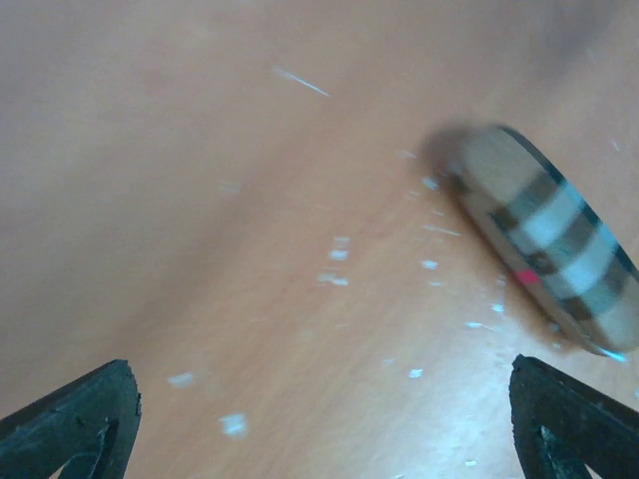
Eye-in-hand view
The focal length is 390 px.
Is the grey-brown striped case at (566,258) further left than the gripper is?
no
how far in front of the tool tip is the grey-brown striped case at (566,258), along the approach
126 mm
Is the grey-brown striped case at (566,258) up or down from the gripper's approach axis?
down
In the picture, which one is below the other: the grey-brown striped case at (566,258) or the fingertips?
the fingertips
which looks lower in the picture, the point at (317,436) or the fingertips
the point at (317,436)
